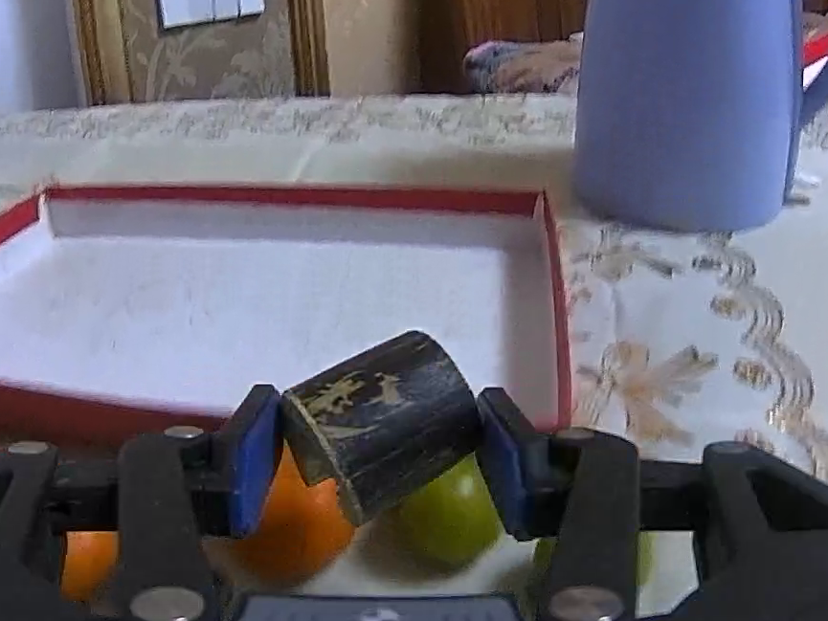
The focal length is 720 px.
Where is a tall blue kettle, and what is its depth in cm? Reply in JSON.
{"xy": [697, 106], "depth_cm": 38.1}
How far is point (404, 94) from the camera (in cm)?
136.2
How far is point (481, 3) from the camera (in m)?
1.250
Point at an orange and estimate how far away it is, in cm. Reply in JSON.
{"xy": [303, 530], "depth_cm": 18.9}
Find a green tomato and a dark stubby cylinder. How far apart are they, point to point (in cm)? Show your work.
Green tomato: at (447, 521), depth ~ 19.1 cm
Dark stubby cylinder: at (389, 417), depth ~ 12.6 cm
Difference across the image ~ 5.3 cm
Depth difference = 19.1 - 12.6 = 6.5 cm
Total distance = sqrt(difference across the image**2 + depth difference**2) = sqrt(5.3**2 + 6.5**2) = 8.4 cm
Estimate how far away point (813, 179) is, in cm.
45.5
